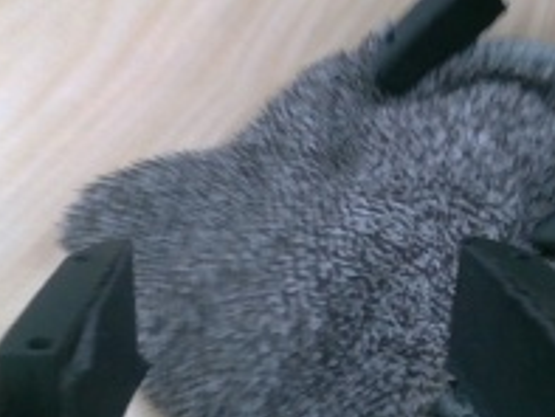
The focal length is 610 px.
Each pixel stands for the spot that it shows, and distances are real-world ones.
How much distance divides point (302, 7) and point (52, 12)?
0.308ft

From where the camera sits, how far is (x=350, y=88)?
0.599 ft

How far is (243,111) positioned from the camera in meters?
0.201

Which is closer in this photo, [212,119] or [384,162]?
[384,162]

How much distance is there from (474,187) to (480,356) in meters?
0.081

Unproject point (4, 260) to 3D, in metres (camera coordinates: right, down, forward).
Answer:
(-0.073, 0.014, 0.158)

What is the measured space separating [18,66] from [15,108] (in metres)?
0.021

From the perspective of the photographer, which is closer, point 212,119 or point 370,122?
point 370,122

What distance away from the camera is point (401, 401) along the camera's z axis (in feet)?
0.351

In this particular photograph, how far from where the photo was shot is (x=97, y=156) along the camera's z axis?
183 millimetres

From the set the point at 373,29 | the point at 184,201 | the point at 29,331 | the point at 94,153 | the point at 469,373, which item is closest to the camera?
the point at 29,331

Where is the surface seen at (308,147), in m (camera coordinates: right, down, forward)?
(0.008, -0.016, 0.169)

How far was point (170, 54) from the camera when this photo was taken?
0.216 m

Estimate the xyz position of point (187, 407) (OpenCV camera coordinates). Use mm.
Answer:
(-17, 38, 113)

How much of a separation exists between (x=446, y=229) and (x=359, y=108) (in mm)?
49

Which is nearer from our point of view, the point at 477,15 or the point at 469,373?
the point at 469,373

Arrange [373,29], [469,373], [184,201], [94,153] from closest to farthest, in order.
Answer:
[469,373] < [184,201] < [94,153] < [373,29]

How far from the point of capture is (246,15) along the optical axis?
233mm

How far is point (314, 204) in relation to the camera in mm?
157

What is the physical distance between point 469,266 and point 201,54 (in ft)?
0.497

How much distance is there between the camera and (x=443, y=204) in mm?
154

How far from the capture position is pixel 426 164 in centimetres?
16.4

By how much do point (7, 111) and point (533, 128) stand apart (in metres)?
0.156
